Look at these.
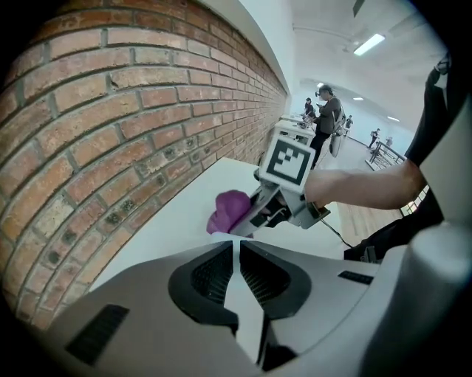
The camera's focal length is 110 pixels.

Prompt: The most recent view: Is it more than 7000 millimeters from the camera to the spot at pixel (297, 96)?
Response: no

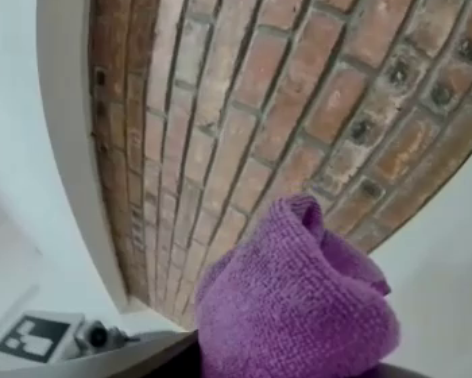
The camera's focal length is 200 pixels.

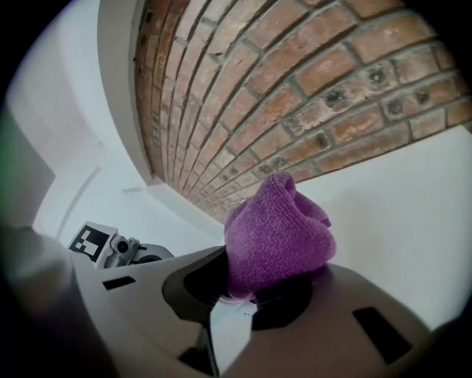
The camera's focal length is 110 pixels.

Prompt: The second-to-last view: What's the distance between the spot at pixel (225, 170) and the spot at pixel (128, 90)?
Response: approx. 269 millimeters

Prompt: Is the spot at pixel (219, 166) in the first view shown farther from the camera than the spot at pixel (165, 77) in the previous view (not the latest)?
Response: yes

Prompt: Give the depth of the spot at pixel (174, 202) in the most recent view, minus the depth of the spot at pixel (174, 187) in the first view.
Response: 732 millimeters

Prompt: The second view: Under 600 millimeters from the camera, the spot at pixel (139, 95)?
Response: yes

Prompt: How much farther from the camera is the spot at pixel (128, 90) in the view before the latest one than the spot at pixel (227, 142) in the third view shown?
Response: 64 millimeters

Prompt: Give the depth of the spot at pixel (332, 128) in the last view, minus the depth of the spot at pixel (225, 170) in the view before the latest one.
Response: -229 millimeters

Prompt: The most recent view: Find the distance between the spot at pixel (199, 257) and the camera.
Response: approx. 74 millimeters

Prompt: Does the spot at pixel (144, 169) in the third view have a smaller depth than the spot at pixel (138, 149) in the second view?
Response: no

